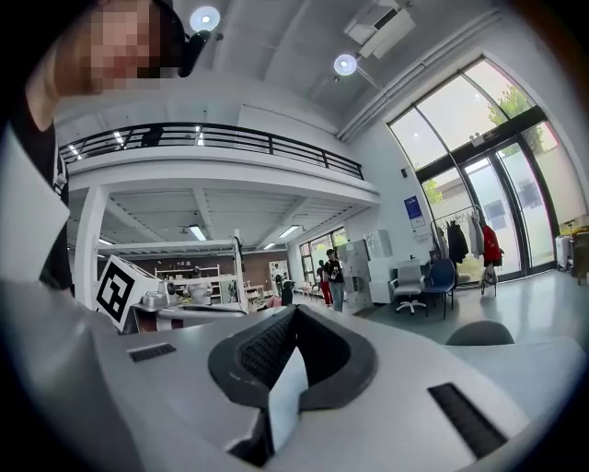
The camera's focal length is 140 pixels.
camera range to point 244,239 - 17 ft.
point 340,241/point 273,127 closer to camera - Point 273,127.
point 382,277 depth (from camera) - 9 ft.
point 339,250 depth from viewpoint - 13 ft.
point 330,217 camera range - 15 ft.
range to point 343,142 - 13 ft.
